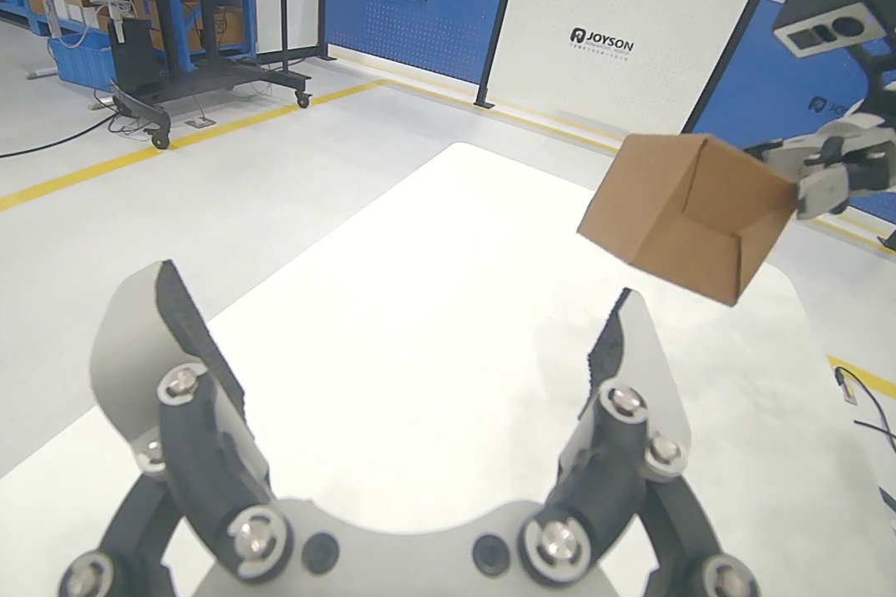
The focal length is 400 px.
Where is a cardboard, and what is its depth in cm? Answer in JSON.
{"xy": [686, 208], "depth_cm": 22.7}
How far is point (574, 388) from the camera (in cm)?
35.6
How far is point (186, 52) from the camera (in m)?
2.256
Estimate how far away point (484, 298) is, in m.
0.427
